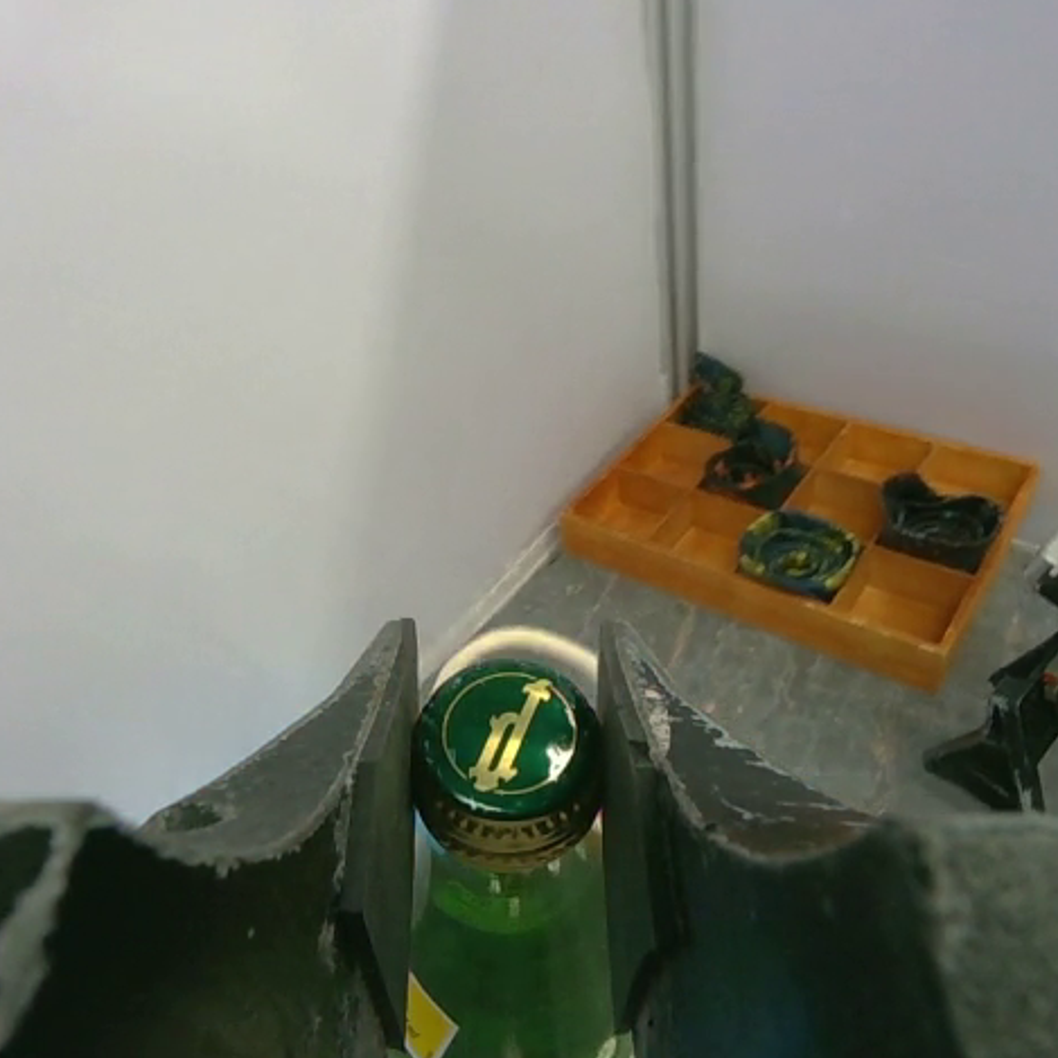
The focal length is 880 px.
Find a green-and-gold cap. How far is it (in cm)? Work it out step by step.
Location: (504, 738)
Edges: (507, 659), (507, 867)
Size in the image = 867 − 659 = 208 px
Physical size ≈ 2.8 cm
Depth = focal length × physical size / size in the image = 880 × 2.8 / 208 = 11.8 cm
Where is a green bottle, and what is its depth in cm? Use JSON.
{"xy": [508, 919], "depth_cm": 13.8}
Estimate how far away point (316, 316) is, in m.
0.56
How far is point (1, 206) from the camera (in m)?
0.40
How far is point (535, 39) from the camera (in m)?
0.64
